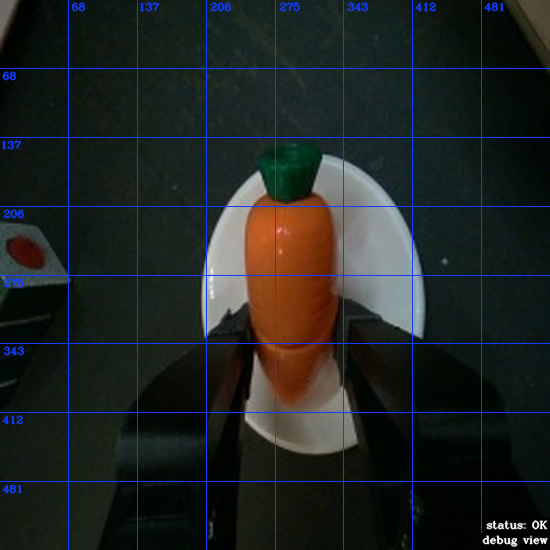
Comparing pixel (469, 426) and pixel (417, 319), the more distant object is pixel (417, 319).
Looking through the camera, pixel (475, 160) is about 6 inches away.
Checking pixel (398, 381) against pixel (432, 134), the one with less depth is pixel (398, 381).
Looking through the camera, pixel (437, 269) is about 6 inches away.
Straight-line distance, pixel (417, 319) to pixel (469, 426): 3 inches.
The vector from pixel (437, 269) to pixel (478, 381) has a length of 3 inches.
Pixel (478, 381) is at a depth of 3 inches.
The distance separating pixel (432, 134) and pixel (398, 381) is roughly 4 inches.
